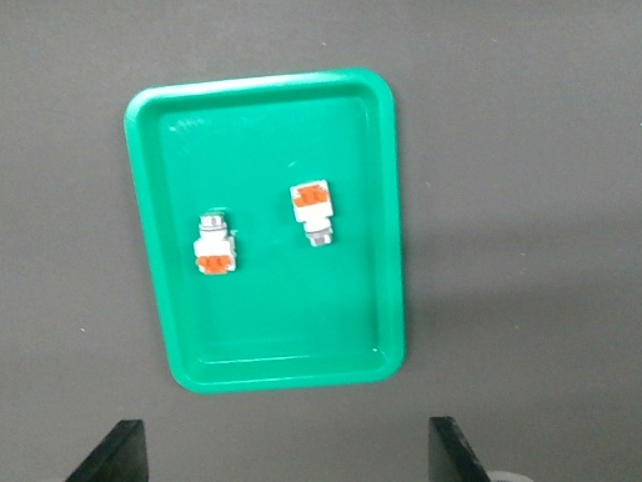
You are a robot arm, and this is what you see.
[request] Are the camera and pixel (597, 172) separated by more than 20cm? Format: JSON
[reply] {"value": true}
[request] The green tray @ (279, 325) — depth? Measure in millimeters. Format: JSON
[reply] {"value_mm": 552}
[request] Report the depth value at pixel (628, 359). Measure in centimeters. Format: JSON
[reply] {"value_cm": 55.8}
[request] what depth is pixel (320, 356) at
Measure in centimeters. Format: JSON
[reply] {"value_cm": 55.8}
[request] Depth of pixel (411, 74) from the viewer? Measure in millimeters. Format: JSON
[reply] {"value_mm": 492}
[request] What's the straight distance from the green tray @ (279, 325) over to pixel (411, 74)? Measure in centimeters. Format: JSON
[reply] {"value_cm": 30.3}
